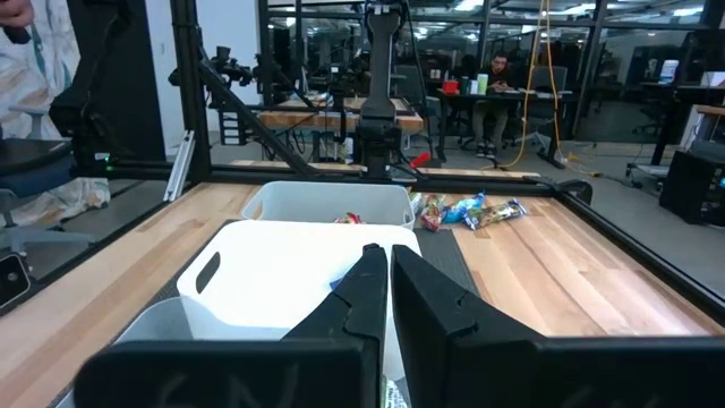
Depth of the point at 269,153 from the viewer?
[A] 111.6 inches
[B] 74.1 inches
B
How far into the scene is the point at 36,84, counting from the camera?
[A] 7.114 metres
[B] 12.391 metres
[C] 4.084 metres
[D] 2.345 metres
D
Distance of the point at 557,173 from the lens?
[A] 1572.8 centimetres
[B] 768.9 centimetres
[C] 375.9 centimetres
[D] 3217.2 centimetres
C
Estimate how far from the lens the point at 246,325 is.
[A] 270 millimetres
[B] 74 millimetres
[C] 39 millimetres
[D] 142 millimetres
A
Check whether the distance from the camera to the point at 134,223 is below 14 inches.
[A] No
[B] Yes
A
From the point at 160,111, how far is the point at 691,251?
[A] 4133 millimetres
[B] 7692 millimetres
A
